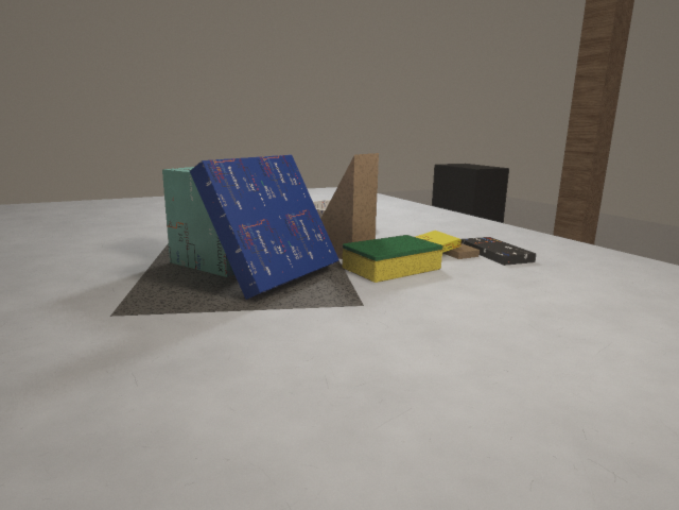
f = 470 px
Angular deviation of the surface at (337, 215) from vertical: 0°
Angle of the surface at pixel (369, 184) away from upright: 0°
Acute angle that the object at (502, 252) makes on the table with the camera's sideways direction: 71°
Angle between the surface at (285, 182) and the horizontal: 60°
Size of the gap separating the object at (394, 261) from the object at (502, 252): 3.7 inches
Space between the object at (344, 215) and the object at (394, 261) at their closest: 0.7 inches
